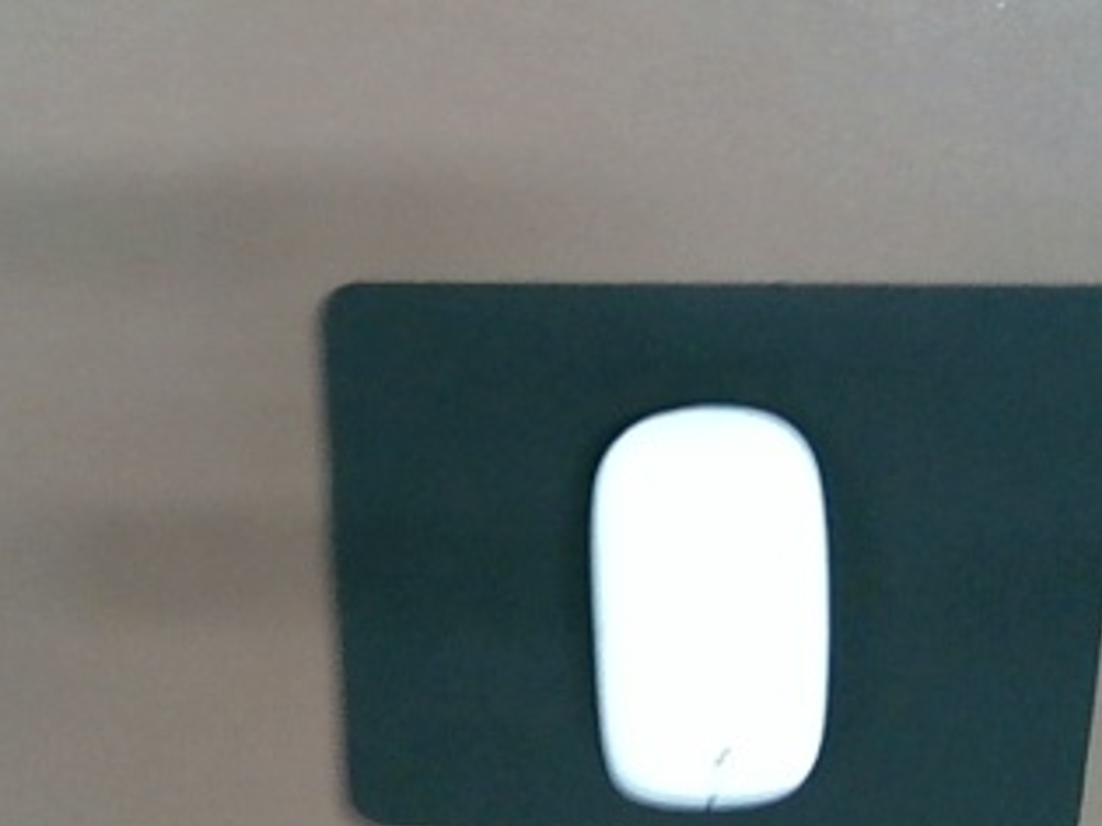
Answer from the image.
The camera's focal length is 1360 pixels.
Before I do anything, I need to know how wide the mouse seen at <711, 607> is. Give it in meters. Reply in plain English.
For the mouse seen at <711, 607>, the width is 0.060 m.
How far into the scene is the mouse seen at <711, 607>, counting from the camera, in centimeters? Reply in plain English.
The mouse seen at <711, 607> has a depth from the camera of 34.8 cm.
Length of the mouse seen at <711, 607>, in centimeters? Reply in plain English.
The longest side of the mouse seen at <711, 607> is approximately 11.0 cm.
